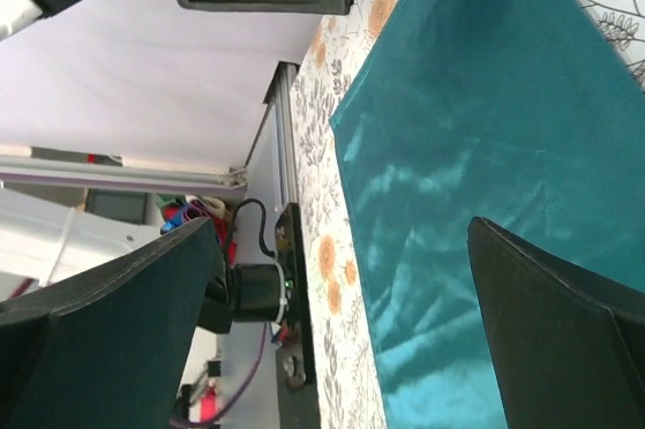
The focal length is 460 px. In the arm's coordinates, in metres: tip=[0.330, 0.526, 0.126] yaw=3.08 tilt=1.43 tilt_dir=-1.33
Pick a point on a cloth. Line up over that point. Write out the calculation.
Cloth: pixel (532, 134)
Spot straight below the gripper: (553, 250)
Gap right in the picture ≈ 0.000 m
Gap up in the picture ≈ 0.053 m
Picture right, in the arm's axes = (cos(yaw), sin(yaw)) = (cos(3.08), sin(3.08)) = (-0.998, 0.062)
Picture up, in the arm's axes = (-sin(yaw), cos(yaw)) = (-0.062, -0.998)
Move = gap right · picture right + gap up · picture up = 0.000 · (-0.998, 0.062) + 0.053 · (-0.062, -0.998) = (-0.003, -0.053) m
New position = tip + move = (0.330, 0.526) + (-0.003, -0.053) = (0.327, 0.473) m
Distance to move = √((-0.003)² + (-0.053)²) = 0.053 m
Already lined up (within 0.02 m)? 0.053 ≥ 0.02, so no
